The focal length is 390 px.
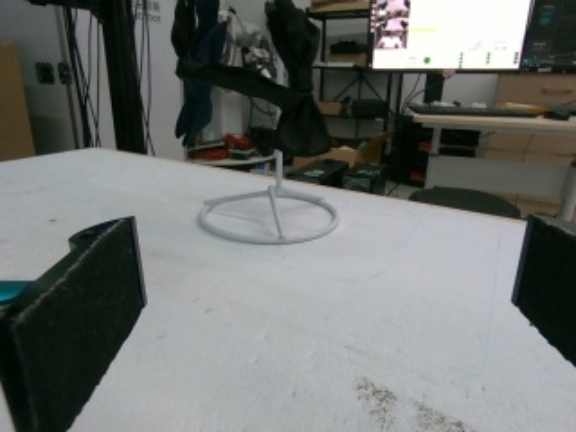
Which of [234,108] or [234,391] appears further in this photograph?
[234,108]

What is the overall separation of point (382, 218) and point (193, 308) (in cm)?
22.3

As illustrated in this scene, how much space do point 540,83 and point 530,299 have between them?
2.500 metres

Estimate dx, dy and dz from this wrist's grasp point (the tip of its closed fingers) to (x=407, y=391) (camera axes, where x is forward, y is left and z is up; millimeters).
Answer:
(66, -47, -72)

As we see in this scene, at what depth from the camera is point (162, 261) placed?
0.291 m

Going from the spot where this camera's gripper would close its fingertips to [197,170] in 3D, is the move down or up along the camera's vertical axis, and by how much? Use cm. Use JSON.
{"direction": "up", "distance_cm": 7.4}

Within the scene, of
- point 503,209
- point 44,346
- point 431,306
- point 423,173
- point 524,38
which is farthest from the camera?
point 423,173

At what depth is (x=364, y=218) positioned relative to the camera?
0.389 metres

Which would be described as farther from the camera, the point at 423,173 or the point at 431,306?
the point at 423,173

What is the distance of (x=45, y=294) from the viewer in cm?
5.8

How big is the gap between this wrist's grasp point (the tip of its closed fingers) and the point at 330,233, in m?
0.241

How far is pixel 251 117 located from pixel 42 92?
5.790 ft

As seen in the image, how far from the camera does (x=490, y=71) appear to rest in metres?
1.564

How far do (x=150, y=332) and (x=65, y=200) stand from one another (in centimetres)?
27.5

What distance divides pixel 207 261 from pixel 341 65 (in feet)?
9.588

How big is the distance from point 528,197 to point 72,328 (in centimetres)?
208.4

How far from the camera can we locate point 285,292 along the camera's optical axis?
256 millimetres

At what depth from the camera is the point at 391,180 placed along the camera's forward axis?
294.4 centimetres

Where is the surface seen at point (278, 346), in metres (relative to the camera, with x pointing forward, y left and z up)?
(0.206, 0.005, -0.069)

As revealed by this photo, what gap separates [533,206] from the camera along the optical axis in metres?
2.232

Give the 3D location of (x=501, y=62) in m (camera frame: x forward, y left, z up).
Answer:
(1.542, -0.845, 0.610)

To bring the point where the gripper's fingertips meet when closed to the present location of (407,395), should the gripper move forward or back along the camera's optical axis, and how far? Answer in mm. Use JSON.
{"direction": "forward", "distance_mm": 65}

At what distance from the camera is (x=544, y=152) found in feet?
7.075

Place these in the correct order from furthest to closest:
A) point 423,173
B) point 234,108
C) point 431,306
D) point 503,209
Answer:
point 234,108 → point 423,173 → point 503,209 → point 431,306

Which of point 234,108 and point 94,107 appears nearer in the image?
point 94,107

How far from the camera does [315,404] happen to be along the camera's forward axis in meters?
0.170

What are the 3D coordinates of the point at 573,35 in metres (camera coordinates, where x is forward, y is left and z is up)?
(1.461, -1.070, 0.679)
